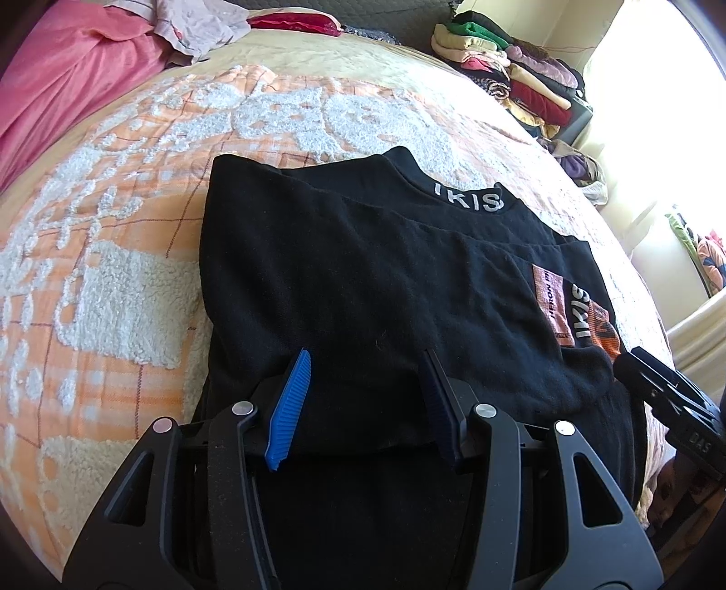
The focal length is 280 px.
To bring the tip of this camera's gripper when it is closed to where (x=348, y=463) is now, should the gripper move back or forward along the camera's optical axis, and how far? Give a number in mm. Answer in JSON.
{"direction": "back", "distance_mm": 28}

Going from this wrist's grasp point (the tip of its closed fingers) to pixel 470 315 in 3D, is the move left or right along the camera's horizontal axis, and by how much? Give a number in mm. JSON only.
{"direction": "right", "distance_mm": 62}

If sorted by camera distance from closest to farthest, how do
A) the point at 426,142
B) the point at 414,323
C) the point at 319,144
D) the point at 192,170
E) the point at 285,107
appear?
the point at 414,323 < the point at 192,170 < the point at 319,144 < the point at 285,107 < the point at 426,142

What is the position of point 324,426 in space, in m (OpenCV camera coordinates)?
(-0.015, 0.055, 0.103)

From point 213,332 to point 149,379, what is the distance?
45mm

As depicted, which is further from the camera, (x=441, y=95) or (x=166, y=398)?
(x=441, y=95)

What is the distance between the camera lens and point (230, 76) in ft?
0.926

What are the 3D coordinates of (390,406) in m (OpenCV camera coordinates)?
(0.012, 0.050, 0.111)

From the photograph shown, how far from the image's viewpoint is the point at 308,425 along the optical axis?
0.332 ft

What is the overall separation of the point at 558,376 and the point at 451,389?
0.119m

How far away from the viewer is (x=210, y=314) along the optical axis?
0.110 metres

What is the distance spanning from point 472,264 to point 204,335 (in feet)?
0.540

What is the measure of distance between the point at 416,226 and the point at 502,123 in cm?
68.4

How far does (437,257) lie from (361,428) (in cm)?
11.0

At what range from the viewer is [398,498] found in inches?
3.81

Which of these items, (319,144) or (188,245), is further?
(319,144)

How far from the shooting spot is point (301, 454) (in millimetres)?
97

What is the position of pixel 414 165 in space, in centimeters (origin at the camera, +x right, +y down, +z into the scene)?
(4.5, -10.8, 22.4)

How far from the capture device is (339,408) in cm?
10.8

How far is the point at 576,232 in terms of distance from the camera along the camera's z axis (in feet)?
1.093

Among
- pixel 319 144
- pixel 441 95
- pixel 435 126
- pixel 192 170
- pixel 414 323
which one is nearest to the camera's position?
pixel 414 323

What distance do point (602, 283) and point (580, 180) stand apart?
138.4 centimetres

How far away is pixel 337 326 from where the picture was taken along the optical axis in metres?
0.121

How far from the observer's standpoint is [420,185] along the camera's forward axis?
0.714 ft

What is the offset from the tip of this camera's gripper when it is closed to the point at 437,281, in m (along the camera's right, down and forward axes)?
(0.043, -0.039, 0.025)

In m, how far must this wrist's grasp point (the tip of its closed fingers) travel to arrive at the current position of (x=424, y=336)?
0.032

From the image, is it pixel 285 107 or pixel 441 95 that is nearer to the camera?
pixel 285 107
